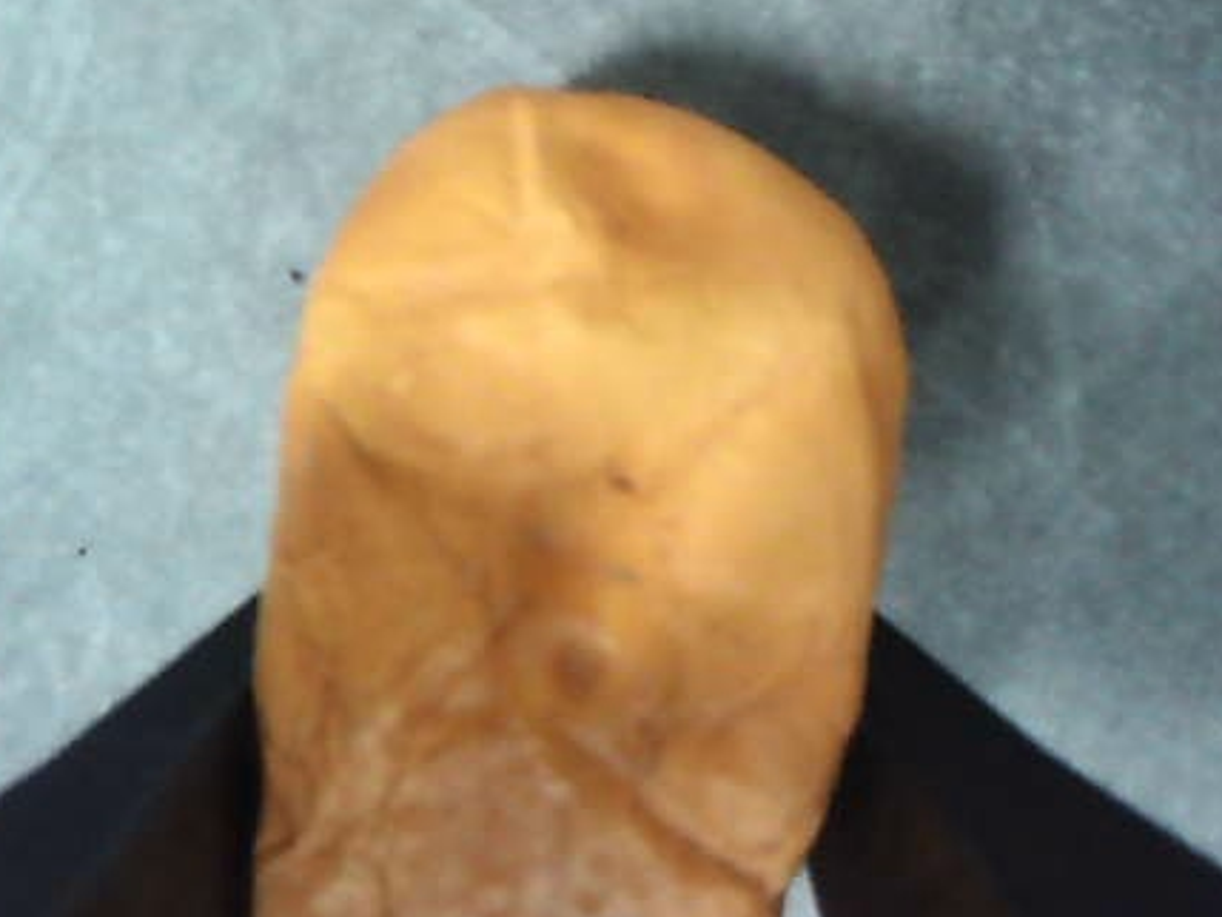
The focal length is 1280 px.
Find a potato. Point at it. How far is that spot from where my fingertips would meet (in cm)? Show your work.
Where the fingertips would meet: at (540, 611), depth ~ 12.3 cm
Potato: at (599, 394), depth ~ 8.6 cm
Ahead = object depth - fingertip depth = 8.6 - 12.3 = -3.7 cm
Right of the fingertips ~ 0.4 cm
Down from the fingertips ~ -2.4 cm
Distance = sqrt(ahead**2 + right**2 + down**2) = sqrt((-3.7)**2 + 0.4**2 + (-2.4)**2) = 4.4 cm
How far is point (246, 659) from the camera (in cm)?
10.1
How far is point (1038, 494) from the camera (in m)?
0.126
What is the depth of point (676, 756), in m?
0.085
